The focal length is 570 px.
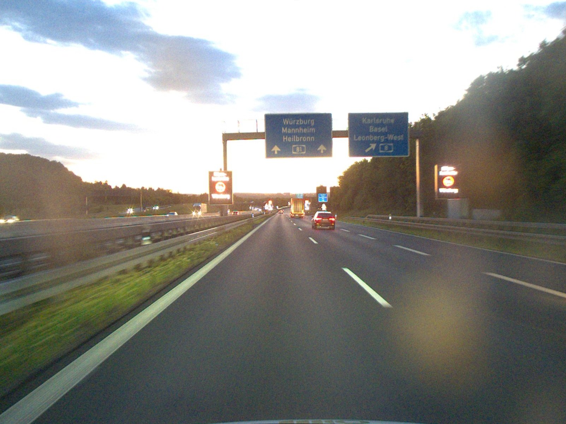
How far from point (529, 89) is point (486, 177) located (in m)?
7.17

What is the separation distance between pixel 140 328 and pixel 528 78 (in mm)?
42894

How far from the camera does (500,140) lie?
43019mm

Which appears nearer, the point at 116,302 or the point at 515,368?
the point at 515,368

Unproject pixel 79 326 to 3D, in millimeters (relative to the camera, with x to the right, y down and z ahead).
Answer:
(-2722, 1455, 7682)

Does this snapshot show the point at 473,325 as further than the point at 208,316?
No

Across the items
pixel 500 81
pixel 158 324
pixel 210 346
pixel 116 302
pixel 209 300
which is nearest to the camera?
pixel 210 346

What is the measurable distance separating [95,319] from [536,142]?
1348 inches

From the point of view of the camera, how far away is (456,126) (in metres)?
51.6

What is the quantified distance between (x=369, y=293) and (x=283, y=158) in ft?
119

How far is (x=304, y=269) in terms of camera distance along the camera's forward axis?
50.3ft

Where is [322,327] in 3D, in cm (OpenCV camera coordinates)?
(53, 147, 766)

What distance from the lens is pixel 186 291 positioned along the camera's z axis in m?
10.9

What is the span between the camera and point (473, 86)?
1895 inches

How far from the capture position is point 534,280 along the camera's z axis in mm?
13258

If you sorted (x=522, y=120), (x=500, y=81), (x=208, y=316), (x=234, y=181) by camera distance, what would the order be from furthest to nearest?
(x=500, y=81) > (x=234, y=181) > (x=522, y=120) > (x=208, y=316)

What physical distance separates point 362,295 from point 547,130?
3326cm

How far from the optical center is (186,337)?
6911 mm

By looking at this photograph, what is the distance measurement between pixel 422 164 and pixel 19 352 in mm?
43704

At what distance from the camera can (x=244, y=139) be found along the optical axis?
154ft

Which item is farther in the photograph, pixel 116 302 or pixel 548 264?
pixel 548 264

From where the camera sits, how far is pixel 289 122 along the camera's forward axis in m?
46.5

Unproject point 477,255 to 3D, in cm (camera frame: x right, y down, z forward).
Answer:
(698, 150, 2035)
